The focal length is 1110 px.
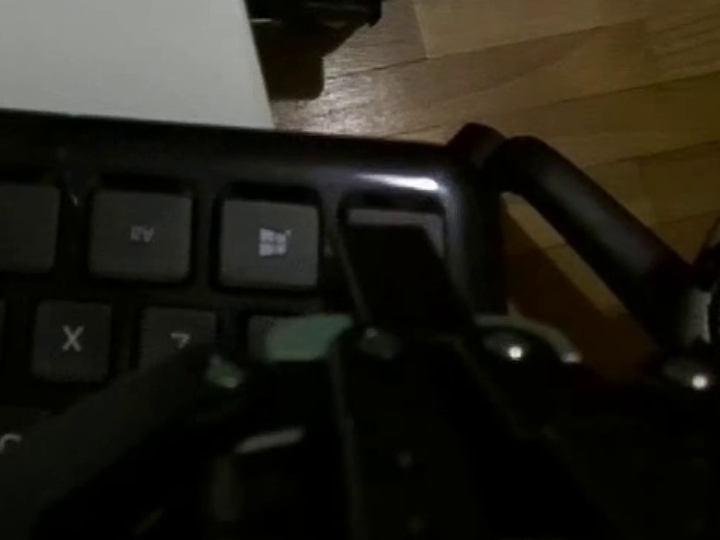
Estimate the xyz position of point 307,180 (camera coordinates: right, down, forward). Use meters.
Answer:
(-0.010, -0.017, 0.209)

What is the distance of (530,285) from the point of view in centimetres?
103.6

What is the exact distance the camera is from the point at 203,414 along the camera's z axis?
113mm

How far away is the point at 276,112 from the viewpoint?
39.53 inches

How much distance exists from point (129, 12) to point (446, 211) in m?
0.07

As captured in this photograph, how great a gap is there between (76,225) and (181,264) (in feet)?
0.07

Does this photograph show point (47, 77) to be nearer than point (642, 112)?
Yes

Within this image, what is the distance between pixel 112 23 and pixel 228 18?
2.4 cm

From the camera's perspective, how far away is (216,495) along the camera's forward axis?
4.81 inches

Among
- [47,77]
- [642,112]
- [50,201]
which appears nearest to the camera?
[50,201]

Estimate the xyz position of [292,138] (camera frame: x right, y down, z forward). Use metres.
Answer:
(-0.013, -0.025, 0.213)

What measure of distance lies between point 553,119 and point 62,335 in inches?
35.87

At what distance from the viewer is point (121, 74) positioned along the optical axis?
0.716ft

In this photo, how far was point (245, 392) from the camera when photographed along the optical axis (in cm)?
11.9

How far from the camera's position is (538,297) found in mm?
1036

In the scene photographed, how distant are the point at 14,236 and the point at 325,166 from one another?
60mm

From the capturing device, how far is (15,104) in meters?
0.21

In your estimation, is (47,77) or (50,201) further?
(47,77)

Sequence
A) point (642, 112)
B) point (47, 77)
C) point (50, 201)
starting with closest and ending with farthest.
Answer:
point (50, 201), point (47, 77), point (642, 112)

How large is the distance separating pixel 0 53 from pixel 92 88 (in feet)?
0.07

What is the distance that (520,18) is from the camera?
106.6 centimetres

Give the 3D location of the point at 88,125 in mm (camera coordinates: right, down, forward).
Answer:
(-51, -27, 201)
